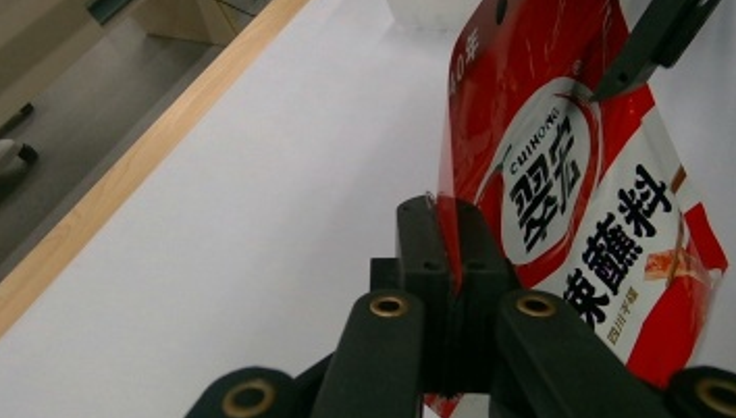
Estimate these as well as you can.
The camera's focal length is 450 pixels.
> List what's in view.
Red and white packet, black gripper, dark tool tip at top right, white tabletop with wooden edge, floor, part of a white object at the top
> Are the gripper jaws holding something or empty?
They're holding something, with the edge of a packet pinched between them.
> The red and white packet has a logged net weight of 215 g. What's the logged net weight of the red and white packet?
215 g
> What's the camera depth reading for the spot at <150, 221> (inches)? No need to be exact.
I'd say 15 in.
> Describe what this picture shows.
A black gripper is holding a red and white Cuihong seasoning packet over a white tabletop with a wooden edge, with another dark tool tip touching the packet near the top right.
